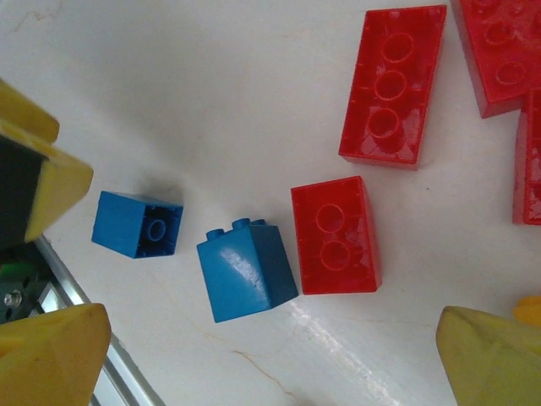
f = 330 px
### Would packing the long red brick @ (393, 85) away shrink the tally of items left of the gripper in the camera's view?
no

### For a loop over y counting up from 0 in top-left-origin pixel coordinates, which is reached first, the long red brick @ (393, 85) or the scuffed blue brick @ (247, 271)?
the long red brick

### Which horizontal direction in the image must a gripper holding the scuffed blue brick @ (247, 271) go to deliver it to the long red brick @ (393, 85), left or right?
right

### In image coordinates where y increases downward, which object has the bigger y value: the scuffed blue brick @ (247, 271) or the long red brick @ (393, 85)?
the scuffed blue brick

### If I exchange the positions of the short red brick @ (336, 236) and the scuffed blue brick @ (247, 271), which way does the scuffed blue brick @ (247, 271) travel in this photo, left or right?
right

